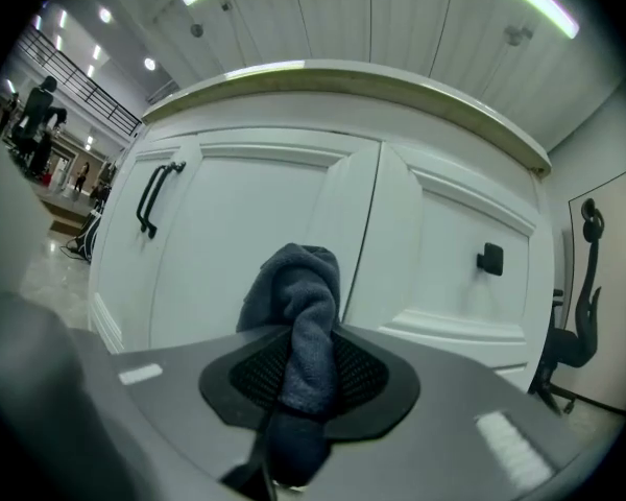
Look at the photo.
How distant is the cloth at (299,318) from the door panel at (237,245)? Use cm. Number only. 10.1
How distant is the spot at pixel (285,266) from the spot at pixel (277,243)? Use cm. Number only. 4.8
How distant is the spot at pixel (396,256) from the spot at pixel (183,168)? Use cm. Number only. 30.2
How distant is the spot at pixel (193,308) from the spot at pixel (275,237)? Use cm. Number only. 12.6
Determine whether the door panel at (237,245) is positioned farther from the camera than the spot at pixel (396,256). Yes.
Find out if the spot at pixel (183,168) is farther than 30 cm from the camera No.
